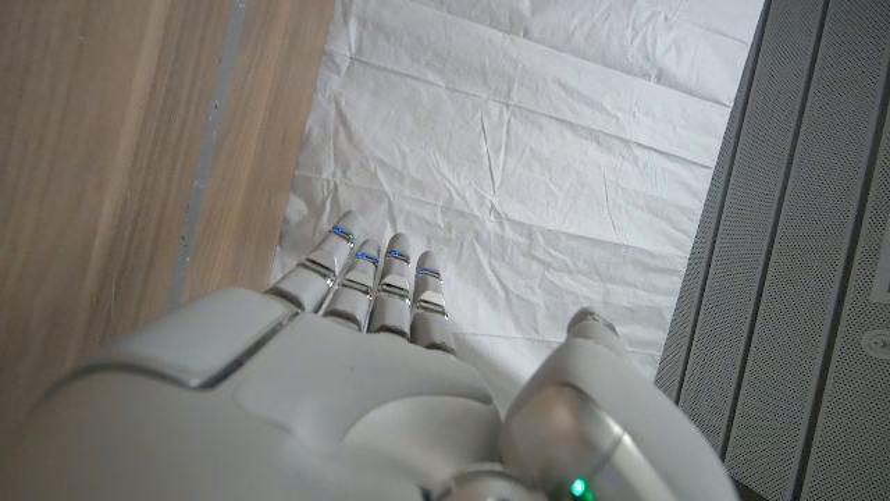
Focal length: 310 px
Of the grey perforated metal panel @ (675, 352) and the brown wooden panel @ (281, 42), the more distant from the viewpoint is the grey perforated metal panel.
